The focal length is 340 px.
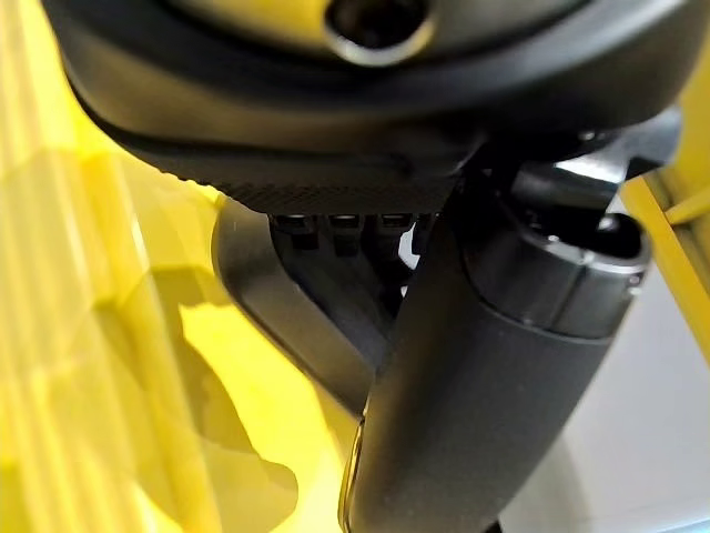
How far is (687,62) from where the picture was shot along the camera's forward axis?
0.132ft

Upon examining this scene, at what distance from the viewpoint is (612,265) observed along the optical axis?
0.045 meters

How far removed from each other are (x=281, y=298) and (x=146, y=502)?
0.257 ft

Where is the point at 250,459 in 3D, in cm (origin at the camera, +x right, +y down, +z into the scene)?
(-4.1, 5.9, 11.1)

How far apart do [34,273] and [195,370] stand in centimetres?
4.8

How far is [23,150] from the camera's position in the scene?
0.090 meters

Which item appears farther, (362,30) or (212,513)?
(212,513)

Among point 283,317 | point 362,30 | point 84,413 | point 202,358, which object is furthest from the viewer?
point 283,317

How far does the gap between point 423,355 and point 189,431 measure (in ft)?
0.252

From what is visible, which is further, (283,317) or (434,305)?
(283,317)

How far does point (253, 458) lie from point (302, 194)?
9.1 cm

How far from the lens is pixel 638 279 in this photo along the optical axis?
0.047 meters

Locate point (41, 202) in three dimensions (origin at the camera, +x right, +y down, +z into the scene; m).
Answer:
(-0.090, -0.022, 0.089)

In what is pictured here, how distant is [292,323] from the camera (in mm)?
146

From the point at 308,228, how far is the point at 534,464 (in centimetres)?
10.0

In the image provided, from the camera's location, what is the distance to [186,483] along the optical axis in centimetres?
9.1

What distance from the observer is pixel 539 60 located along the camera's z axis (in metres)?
0.040

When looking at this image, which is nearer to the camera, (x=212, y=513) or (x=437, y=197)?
(x=437, y=197)

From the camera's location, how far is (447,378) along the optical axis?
5.9cm

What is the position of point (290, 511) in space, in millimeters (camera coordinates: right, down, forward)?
(-29, 80, 117)

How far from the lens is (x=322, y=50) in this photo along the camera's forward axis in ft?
0.130

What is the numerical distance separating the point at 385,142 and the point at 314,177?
0.017m

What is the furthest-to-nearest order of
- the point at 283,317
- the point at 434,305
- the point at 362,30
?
the point at 283,317 > the point at 434,305 > the point at 362,30
